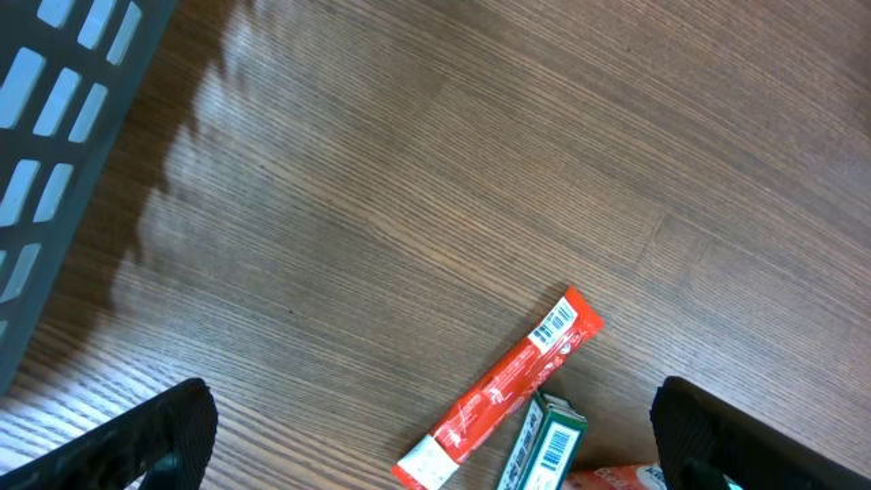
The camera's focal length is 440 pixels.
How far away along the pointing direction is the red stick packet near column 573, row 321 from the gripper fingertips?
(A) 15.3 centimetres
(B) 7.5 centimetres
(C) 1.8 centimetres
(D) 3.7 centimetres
(A) 15.3 centimetres
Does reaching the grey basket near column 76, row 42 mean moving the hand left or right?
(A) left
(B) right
(A) left
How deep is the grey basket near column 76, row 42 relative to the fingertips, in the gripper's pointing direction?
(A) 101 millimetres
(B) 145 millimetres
(A) 101 millimetres
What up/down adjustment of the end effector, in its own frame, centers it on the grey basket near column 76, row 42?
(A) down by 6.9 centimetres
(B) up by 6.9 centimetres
(B) up by 6.9 centimetres
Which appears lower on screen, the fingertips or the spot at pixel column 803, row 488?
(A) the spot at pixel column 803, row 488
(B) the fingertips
(A) the spot at pixel column 803, row 488
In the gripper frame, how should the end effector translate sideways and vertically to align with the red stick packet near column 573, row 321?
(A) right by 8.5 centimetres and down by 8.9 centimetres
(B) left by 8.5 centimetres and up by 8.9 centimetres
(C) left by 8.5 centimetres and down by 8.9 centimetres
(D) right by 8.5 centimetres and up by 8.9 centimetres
(A) right by 8.5 centimetres and down by 8.9 centimetres
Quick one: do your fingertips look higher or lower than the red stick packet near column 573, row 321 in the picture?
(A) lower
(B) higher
(A) lower
